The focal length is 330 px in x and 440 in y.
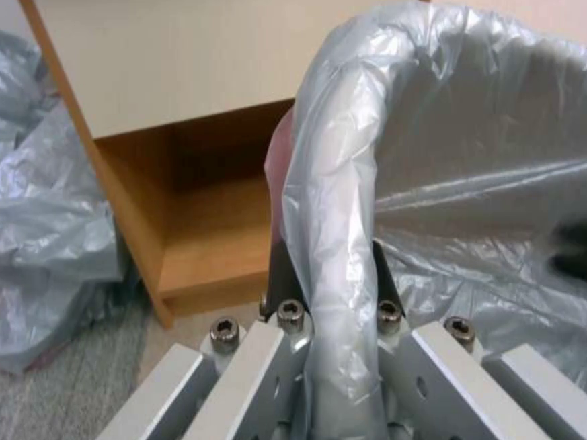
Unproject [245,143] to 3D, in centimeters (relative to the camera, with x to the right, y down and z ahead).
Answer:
(-10.2, -12.2, 69.7)

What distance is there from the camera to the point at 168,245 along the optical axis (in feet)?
1.79

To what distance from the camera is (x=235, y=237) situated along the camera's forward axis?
21.44 inches

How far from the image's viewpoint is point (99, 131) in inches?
14.18

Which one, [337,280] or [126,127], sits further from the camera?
[126,127]

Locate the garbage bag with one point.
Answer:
(479, 118)

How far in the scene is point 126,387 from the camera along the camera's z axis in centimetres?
48.6

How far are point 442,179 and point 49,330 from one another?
54.9 cm

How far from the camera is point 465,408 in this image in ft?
0.23

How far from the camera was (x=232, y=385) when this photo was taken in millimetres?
74

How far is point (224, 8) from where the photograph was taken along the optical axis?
30.9 centimetres

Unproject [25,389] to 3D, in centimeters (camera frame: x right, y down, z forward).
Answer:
(-41.4, 19.7, 49.7)

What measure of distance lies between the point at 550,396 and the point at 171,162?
2.098 ft

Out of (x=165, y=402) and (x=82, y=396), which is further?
(x=82, y=396)

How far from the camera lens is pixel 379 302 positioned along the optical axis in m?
0.10

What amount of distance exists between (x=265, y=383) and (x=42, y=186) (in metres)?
0.52

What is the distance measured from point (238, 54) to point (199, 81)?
0.05 metres

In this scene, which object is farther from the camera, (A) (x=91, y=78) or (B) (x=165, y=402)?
(A) (x=91, y=78)
